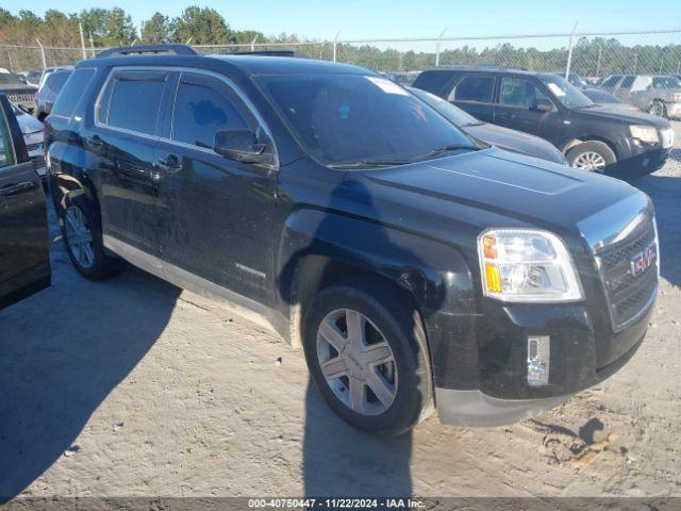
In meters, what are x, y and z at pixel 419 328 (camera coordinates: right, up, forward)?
(0.38, -0.35, 2.52)

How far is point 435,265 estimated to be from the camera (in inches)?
93.4

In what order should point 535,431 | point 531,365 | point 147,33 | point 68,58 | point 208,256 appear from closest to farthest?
point 531,365, point 535,431, point 208,256, point 68,58, point 147,33

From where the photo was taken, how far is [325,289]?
2859mm

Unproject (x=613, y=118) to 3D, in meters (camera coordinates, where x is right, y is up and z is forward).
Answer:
(4.40, 2.21, 8.54)

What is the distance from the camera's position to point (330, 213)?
2773mm

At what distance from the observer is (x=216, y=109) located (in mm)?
3418

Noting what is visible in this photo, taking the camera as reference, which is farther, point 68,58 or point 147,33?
point 147,33

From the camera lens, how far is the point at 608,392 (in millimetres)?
3287

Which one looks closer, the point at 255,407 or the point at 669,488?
the point at 669,488

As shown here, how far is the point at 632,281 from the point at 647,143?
7.11 meters

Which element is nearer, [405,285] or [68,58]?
[405,285]

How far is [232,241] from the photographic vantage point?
10.8 feet

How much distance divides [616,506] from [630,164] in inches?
295

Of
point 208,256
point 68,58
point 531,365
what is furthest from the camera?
point 68,58

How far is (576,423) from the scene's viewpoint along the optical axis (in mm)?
3010

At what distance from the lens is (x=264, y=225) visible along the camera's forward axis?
3090 millimetres

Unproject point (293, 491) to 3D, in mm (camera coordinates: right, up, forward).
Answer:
(-227, -1129, 2535)

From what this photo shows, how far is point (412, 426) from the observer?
8.84 ft

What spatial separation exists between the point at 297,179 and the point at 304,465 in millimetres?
1508

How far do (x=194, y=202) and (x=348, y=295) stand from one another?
55.1 inches

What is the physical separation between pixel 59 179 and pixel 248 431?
3.35 meters

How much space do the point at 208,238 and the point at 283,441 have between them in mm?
1380
